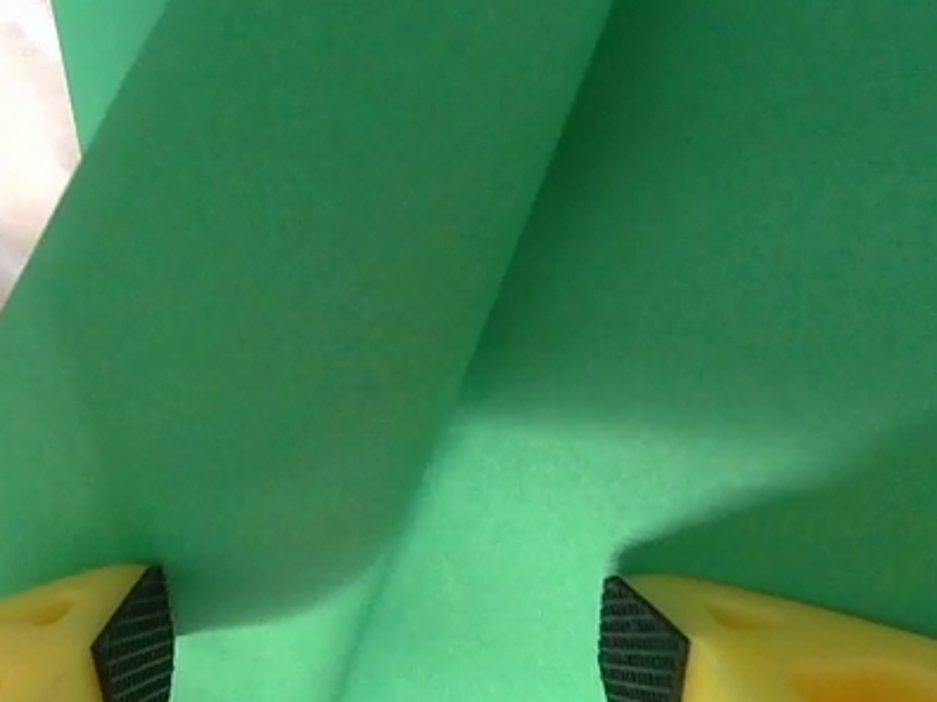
Which way and how far, horizontally and vertically, to line the fingers up with the green sheet at (767, 328)? 28 mm to the right; 36 mm up
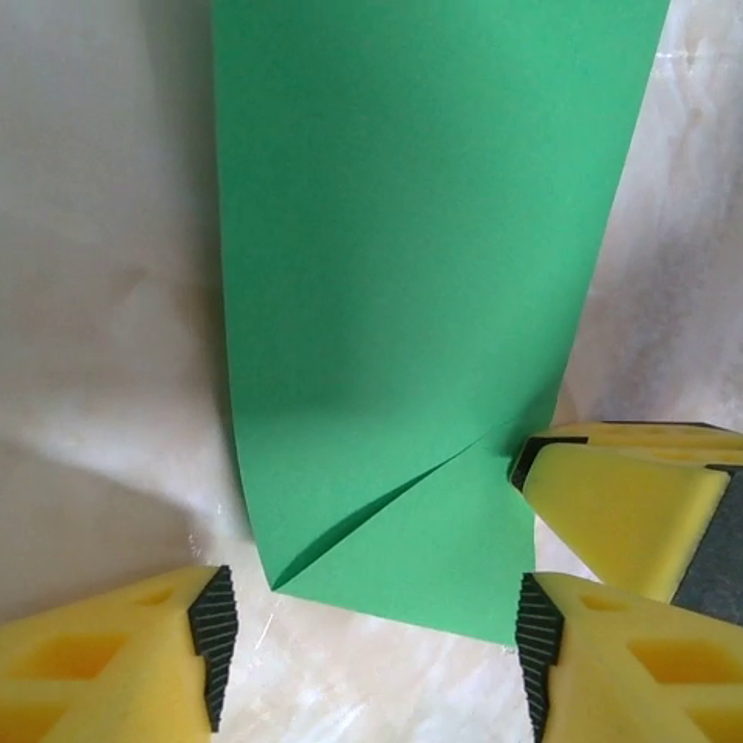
Which way and how far, horizontally and vertically, to line the fingers up with the green sheet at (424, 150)? 7 mm to the right; 62 mm up
